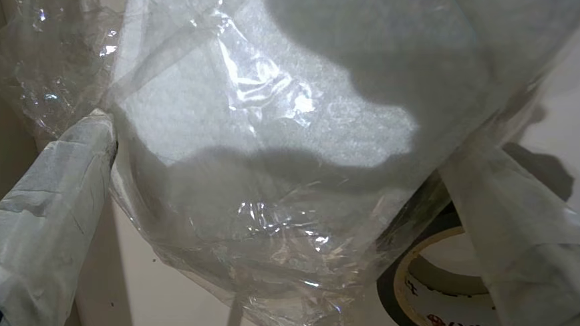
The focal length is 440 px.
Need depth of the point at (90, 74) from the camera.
0.137 meters

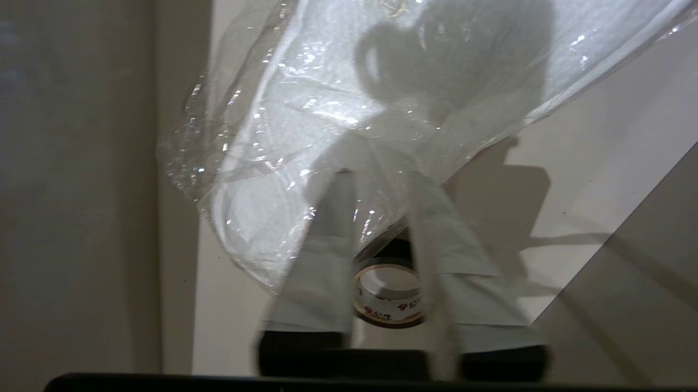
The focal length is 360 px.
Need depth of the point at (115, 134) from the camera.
0.216 meters

